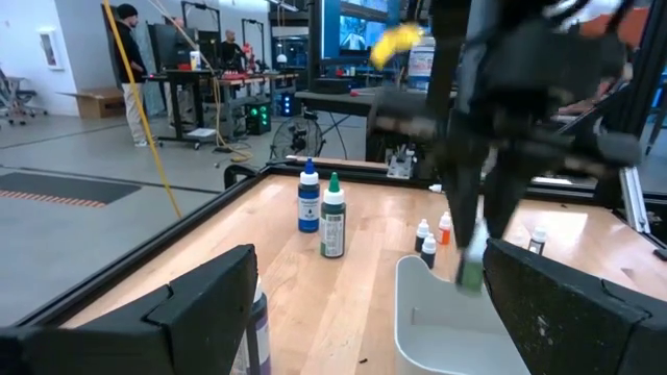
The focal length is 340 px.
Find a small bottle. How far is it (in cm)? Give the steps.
Location: (309, 180)
Edges: (309, 158), (309, 232)
Apparent span = 232 - 158 = 74 px
Physical span ~ 11.2 cm
Depth = focal length * physical span / apparent span = 340 * 11.2 / 74 = 51.5 cm
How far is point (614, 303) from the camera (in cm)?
6.3
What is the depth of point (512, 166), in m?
0.22
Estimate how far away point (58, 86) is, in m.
4.39
